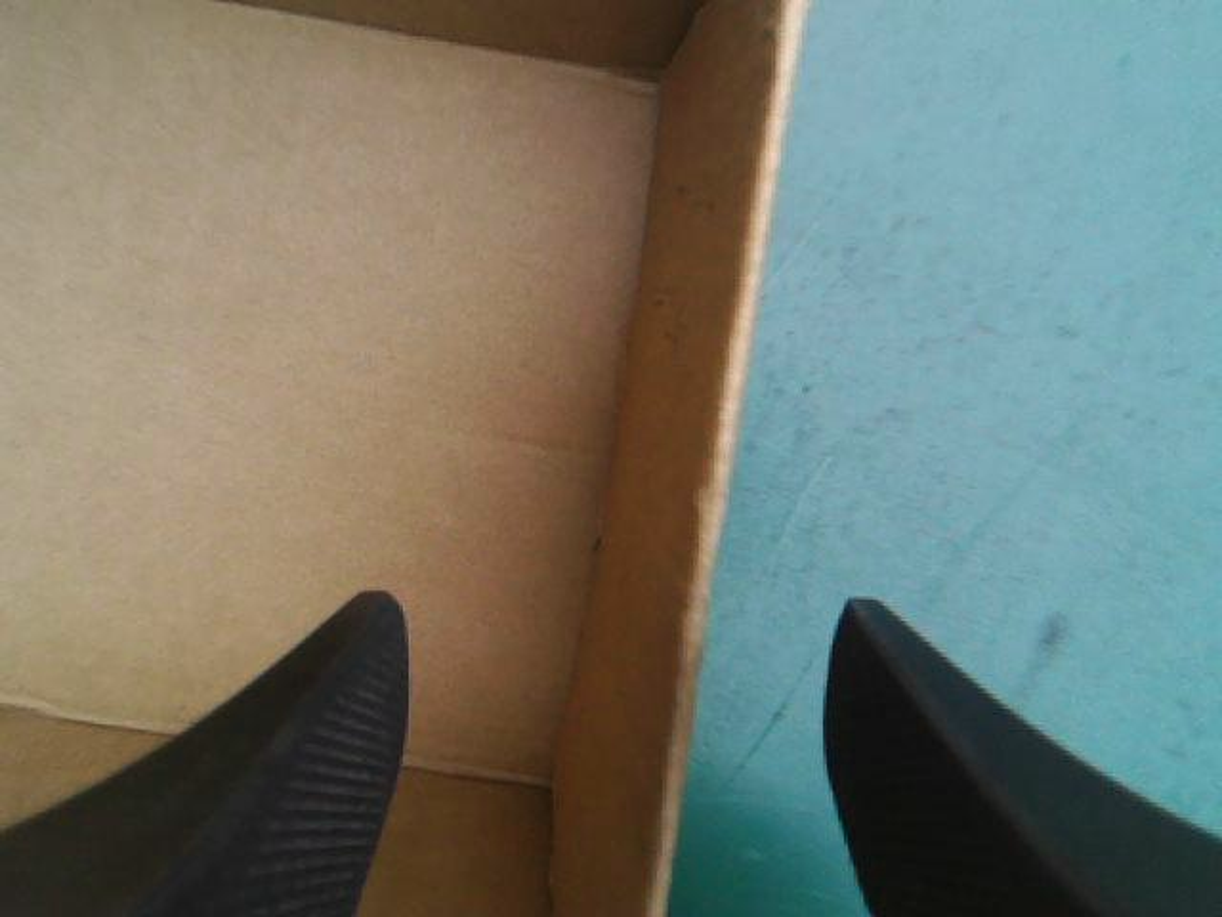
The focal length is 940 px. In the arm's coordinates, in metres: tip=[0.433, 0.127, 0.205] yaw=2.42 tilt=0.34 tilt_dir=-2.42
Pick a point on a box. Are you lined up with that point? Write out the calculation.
Box: pixel (379, 306)
Where the gripper would land: (592, 532)
Error right in the image ≈ -0.053 m
Error up in the image ≈ 0.054 m
Image right, in the arm's axes = (cos(yaw), sin(yaw)) = (cos(2.42), sin(2.42)) = (-0.751, 0.661)
Image up, in the arm's axes = (-sin(yaw), cos(yaw)) = (-0.661, -0.751)
Move = error right × image right + error up × image up = -0.053 × (-0.751, 0.661) + 0.054 × (-0.661, -0.751) = (0.004, -0.076) m
New position = tip + move = (0.433, 0.127) + (0.004, -0.076) = (0.437, 0.051) m
Distance to move = √(0.004² + (-0.076)²) = 0.076 m
Lined up (within 0.02 m)? 0.076 ≥ 0.02, so no
